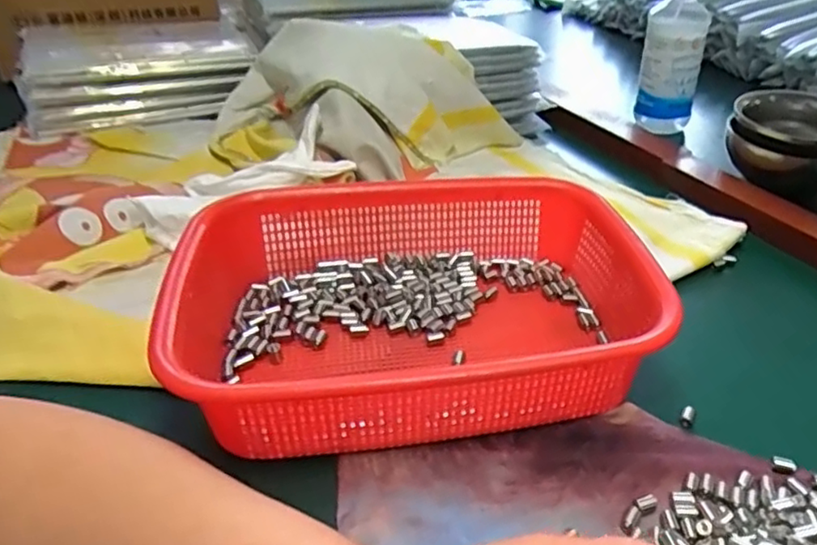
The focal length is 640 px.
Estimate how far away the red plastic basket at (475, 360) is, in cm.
41.0
